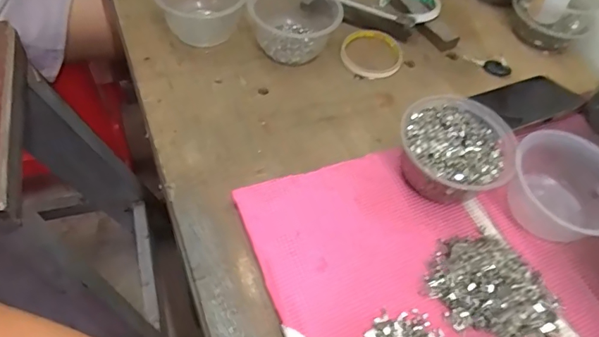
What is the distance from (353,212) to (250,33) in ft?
0.97

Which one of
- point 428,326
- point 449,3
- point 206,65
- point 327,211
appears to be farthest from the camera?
point 449,3

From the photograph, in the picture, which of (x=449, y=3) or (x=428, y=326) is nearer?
(x=428, y=326)

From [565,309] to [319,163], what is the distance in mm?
272

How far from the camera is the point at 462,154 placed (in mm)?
456

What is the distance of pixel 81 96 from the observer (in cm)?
104.5

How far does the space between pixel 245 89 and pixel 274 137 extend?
8.2 cm

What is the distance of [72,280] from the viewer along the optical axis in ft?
2.11

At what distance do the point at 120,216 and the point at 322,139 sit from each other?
74.6cm

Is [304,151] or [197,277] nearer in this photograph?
[197,277]

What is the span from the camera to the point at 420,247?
0.45 m

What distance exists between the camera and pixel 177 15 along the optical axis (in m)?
0.58

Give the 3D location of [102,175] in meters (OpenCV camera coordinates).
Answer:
(-0.383, 0.013, 0.901)

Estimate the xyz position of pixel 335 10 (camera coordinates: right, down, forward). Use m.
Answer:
(0.046, -0.201, 0.592)

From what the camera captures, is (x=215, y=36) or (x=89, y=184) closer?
(x=215, y=36)

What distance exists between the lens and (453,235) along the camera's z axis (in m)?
0.46

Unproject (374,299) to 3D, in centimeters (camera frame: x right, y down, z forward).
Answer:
(6.6, 11.5, 40.7)

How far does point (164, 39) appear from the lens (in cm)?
59.6

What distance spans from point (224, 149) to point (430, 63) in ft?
1.04

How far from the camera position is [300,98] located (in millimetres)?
561

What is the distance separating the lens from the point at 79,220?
3.721 feet

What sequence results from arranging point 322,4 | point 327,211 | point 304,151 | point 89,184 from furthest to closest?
point 89,184 > point 322,4 > point 304,151 > point 327,211

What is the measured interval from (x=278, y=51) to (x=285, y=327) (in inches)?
13.82
